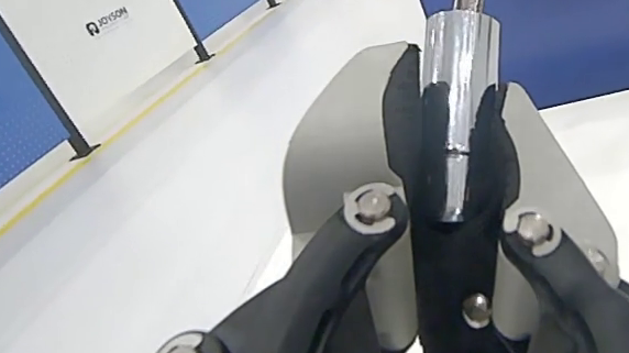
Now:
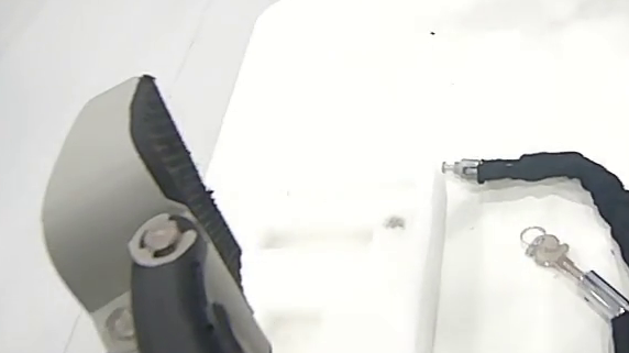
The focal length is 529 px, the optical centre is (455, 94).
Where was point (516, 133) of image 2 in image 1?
hidden
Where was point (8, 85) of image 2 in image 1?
[129, 245]
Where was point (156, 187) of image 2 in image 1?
moved
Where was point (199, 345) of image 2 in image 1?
on the gripper
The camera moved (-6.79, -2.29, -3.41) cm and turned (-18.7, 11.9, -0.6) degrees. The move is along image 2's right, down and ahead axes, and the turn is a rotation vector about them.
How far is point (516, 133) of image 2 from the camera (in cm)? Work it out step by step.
Match in image 1: hidden, so can't triangulate
Estimated depth ≈ 49.6 cm
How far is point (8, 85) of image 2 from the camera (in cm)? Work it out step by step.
Match in image 1: (129, 245)
Lens distortion: too large to triangulate
Estimated depth ≈ 180.7 cm
